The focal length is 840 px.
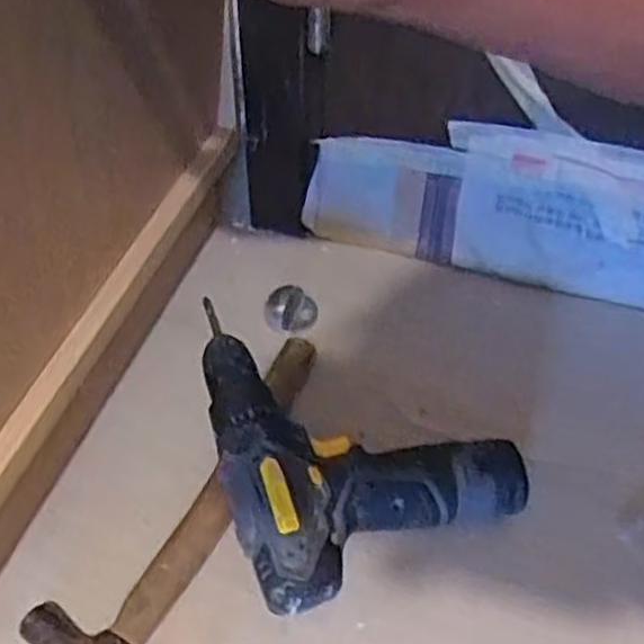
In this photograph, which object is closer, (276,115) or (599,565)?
(599,565)

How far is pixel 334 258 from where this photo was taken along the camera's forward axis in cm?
75.5

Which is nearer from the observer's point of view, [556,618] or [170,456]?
[556,618]

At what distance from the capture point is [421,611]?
53.4 cm

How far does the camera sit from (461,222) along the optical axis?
699 mm

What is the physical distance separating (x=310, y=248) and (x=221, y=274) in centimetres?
9.0

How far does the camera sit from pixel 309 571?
0.506 meters

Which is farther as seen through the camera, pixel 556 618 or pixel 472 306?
pixel 472 306

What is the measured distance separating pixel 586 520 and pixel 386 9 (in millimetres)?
388

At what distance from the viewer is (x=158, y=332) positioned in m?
0.684

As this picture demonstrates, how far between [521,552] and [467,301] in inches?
9.23

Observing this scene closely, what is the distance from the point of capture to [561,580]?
1.822 ft

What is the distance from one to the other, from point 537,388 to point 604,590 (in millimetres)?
163

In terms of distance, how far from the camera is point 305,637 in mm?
521

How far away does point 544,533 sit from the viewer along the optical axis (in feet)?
1.883

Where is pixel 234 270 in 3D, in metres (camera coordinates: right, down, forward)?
(-0.076, -0.045, 0.731)

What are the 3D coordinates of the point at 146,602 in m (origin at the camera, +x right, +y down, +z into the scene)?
(-0.108, 0.173, 0.515)

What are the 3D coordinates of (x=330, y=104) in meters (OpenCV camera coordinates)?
(0.007, -0.171, 0.658)

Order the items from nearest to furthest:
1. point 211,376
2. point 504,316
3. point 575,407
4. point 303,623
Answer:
point 303,623, point 211,376, point 575,407, point 504,316

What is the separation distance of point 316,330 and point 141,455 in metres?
0.173

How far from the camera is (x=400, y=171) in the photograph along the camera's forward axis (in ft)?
2.234

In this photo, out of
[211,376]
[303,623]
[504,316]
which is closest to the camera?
[303,623]

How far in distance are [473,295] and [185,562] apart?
1.117 feet
